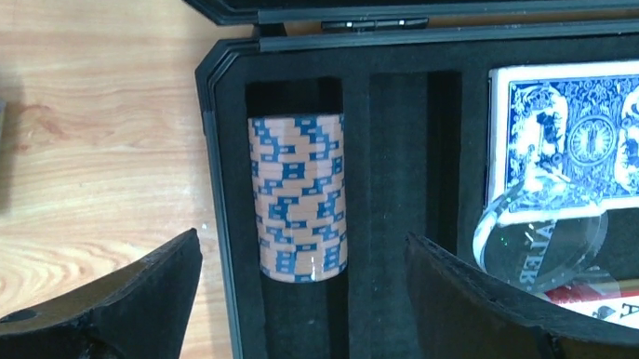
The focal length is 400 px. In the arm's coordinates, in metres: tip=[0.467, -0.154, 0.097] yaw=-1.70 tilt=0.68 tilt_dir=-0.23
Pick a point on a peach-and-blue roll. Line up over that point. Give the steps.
Peach-and-blue roll: at (297, 199)
Going straight down, the gripper lands at: (299, 229)
Error right in the image: about -0.001 m
Error up in the image: about 0.013 m
Image right, in the arm's axes = (cos(yaw), sin(yaw)) = (cos(-1.70), sin(-1.70)) = (-0.129, -0.992)
Image up, in the arm's axes = (-sin(yaw), cos(yaw)) = (0.992, -0.129)
Move = error right * image right + error up * image up = -0.001 * (-0.129, -0.992) + 0.013 * (0.992, -0.129) = (0.013, -0.001) m
Goal = tip + move = (0.467, -0.154) + (0.013, -0.001) = (0.480, -0.155) m
Length of the move = sqrt(0.013^2 + (-0.001)^2) = 0.013 m
Lined up already (within 0.02 m)? 0.013 < 0.02, so yes
